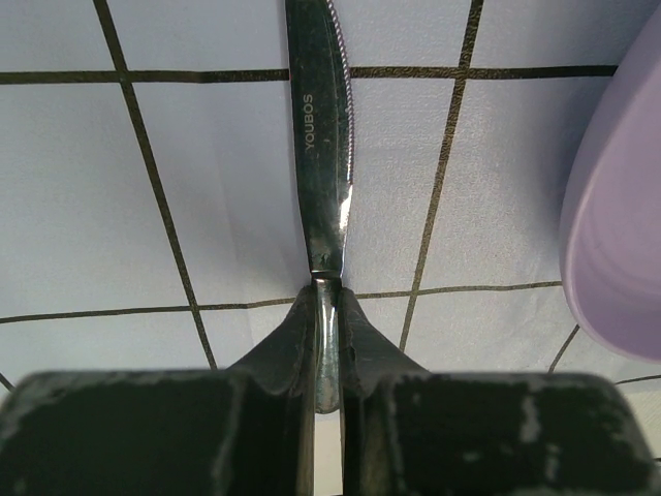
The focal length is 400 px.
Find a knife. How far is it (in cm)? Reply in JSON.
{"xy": [322, 105], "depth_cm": 10.1}
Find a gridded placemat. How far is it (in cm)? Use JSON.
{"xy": [152, 250], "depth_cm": 12.8}
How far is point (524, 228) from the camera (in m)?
0.139
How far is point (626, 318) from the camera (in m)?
0.156
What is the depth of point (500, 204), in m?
0.131
